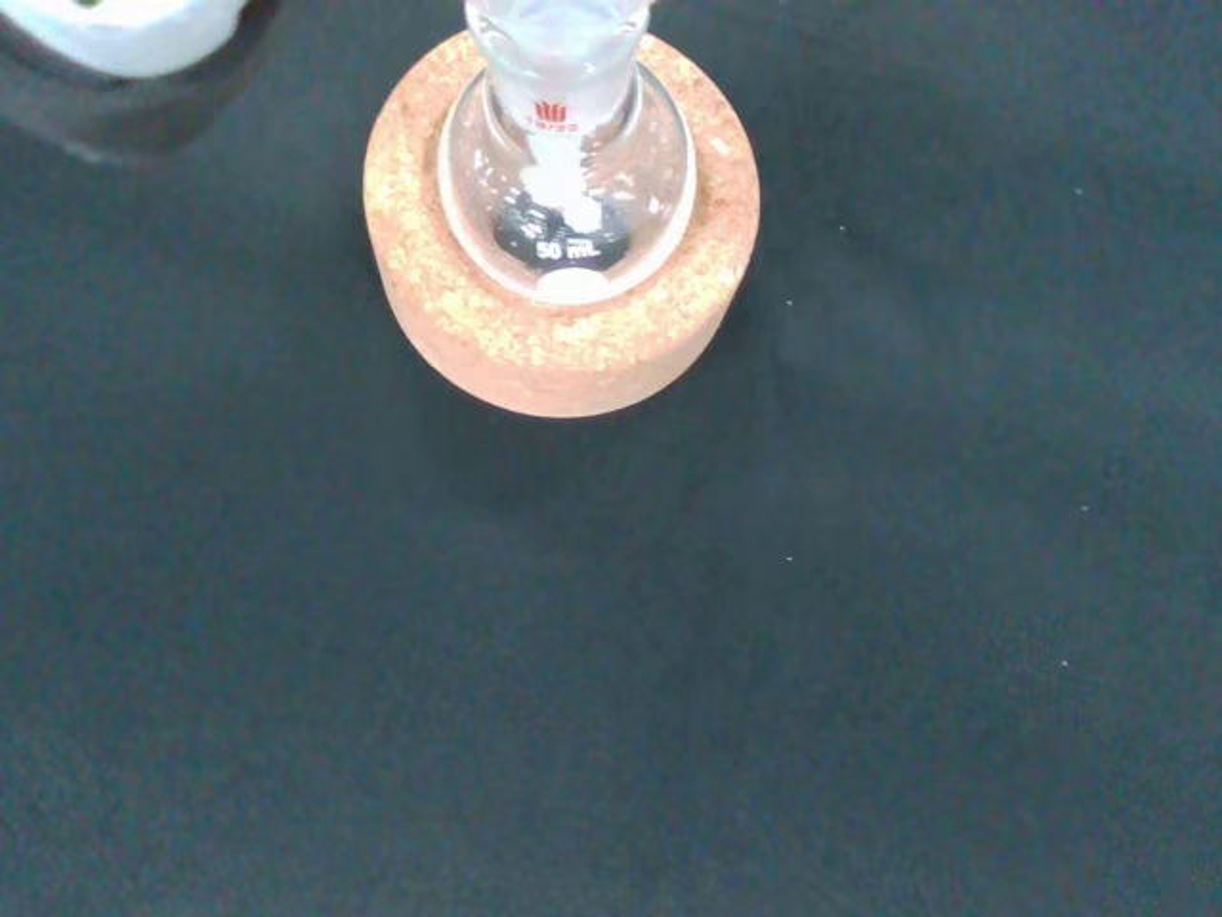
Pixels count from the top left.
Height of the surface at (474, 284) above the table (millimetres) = 29
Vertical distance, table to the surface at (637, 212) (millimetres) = 39
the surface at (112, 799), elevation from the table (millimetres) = 0
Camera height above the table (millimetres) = 237
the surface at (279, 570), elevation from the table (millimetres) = 0
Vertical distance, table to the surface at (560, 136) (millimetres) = 58
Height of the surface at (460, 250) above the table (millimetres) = 30
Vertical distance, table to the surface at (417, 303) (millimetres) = 27
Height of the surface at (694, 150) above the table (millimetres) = 34
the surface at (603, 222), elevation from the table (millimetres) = 39
